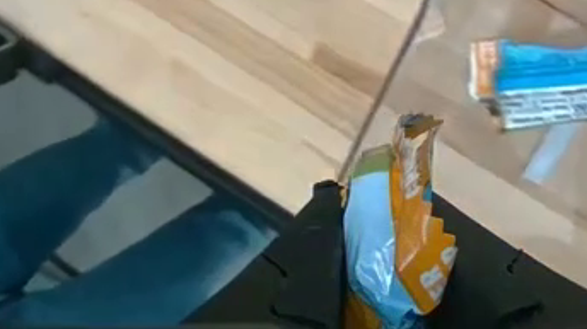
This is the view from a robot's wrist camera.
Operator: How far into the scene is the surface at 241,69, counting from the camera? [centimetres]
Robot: 30.5 centimetres.
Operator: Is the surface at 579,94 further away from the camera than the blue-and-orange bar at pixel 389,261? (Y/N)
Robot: Y.
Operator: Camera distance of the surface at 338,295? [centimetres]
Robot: 6.8 centimetres.
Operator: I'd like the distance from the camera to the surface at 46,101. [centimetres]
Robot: 175.4 centimetres.
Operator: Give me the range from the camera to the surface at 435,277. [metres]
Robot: 0.076 metres.
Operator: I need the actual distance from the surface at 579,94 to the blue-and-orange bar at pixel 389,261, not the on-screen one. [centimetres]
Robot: 16.1 centimetres.
